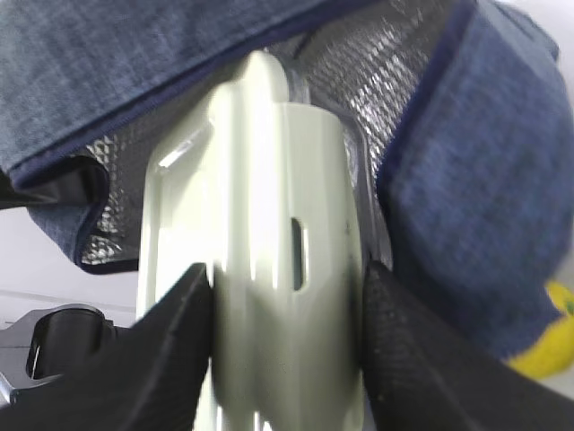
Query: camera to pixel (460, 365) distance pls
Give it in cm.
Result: The depth is 7.3cm.
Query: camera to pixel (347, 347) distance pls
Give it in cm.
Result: The depth is 9.9cm.
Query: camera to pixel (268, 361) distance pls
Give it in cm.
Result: The depth is 9.3cm.
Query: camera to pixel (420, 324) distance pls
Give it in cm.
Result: The depth is 8.6cm.
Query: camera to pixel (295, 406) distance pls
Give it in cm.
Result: The depth is 9.1cm.
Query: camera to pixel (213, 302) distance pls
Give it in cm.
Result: The depth is 10.9cm.
